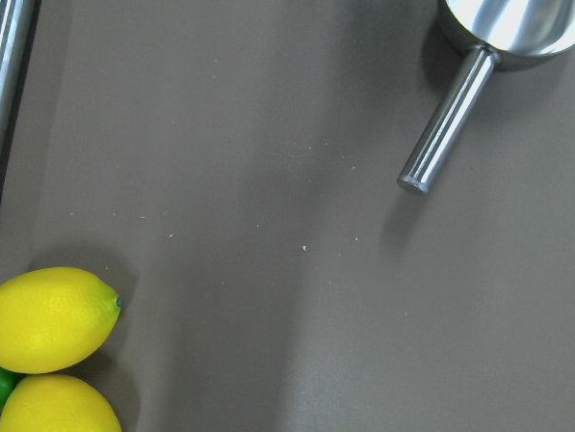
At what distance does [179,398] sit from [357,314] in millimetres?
142

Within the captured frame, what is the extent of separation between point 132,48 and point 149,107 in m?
0.046

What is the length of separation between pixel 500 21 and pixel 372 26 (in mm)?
83

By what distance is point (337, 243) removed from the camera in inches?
12.38

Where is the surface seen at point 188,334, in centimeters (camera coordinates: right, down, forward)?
(-7.2, 8.5, 32.3)

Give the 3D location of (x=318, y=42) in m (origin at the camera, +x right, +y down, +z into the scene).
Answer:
(0.022, -0.124, 0.318)

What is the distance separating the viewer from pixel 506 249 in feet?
0.997

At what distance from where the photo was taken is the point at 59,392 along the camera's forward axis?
286 millimetres

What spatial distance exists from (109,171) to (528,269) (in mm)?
305

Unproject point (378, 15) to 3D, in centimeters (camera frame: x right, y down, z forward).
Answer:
(6.5, -14.2, 31.5)

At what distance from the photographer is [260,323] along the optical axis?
31.8 centimetres

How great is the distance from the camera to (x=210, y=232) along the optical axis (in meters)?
0.323

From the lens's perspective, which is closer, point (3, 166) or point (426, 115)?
point (426, 115)

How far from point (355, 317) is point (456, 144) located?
13.9 cm

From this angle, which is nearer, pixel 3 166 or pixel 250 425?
pixel 250 425

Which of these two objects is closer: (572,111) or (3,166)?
(572,111)

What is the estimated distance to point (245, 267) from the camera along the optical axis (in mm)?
320

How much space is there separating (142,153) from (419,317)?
23.1cm

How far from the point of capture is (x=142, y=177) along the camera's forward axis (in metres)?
0.328

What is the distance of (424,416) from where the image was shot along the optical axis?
1.006 ft

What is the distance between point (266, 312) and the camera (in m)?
0.318
